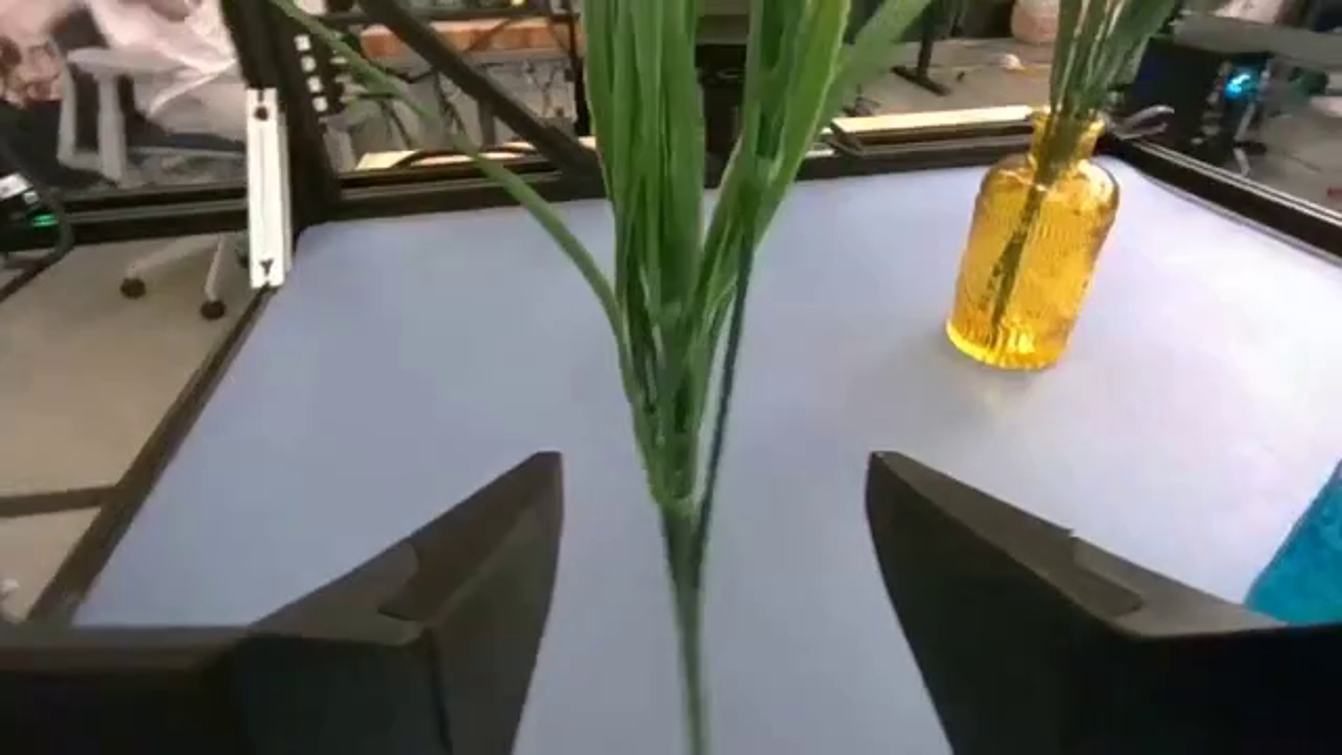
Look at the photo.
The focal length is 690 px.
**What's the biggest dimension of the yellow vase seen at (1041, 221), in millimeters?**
125 mm end to end.

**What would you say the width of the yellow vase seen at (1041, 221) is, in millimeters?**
I'd say 62 mm.

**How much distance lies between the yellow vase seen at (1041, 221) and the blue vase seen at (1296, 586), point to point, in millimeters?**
Close to 198 mm.

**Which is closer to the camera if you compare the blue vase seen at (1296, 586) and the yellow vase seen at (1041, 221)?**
The nearer one is the blue vase.

